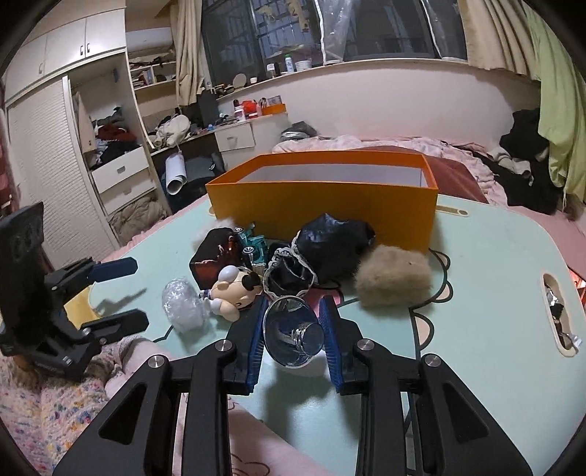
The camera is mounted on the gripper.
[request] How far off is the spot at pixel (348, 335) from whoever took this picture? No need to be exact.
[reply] Approximately 8cm.
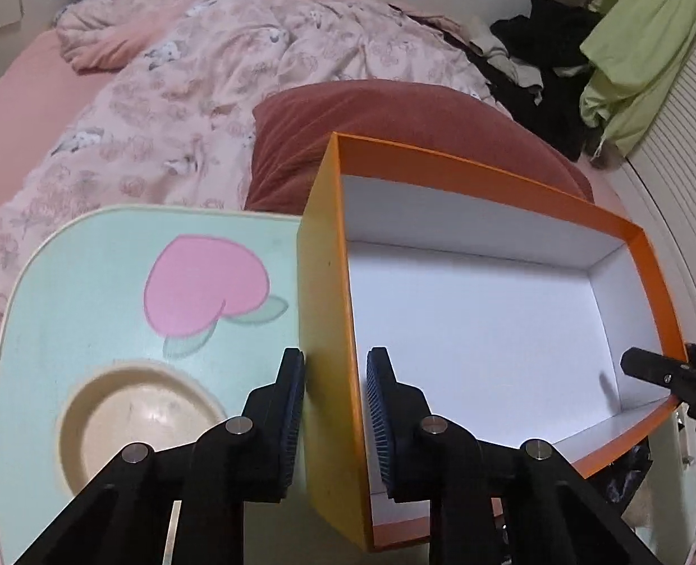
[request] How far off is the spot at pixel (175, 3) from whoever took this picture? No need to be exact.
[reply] Approximately 55cm.
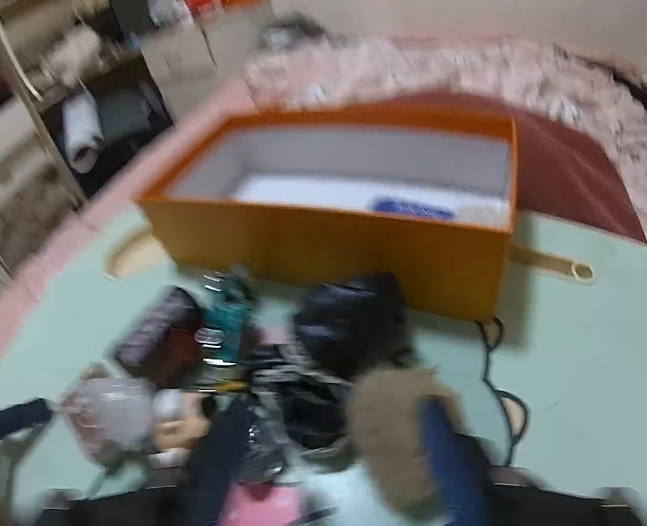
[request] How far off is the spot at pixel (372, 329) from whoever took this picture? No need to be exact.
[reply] Approximately 17cm.
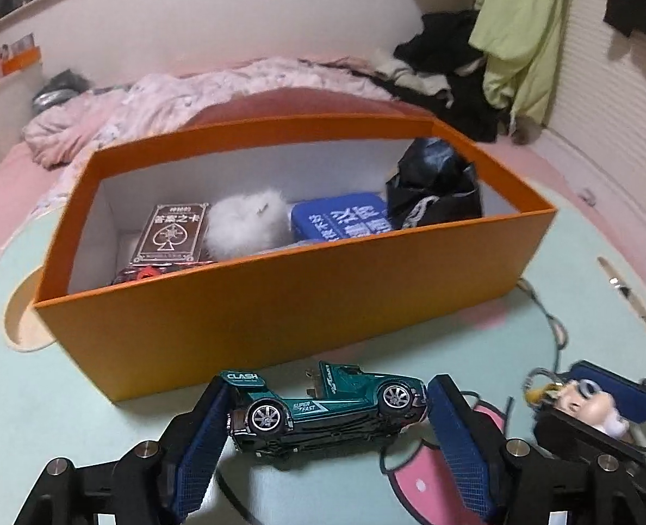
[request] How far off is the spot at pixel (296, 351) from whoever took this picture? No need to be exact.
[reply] Approximately 15cm.
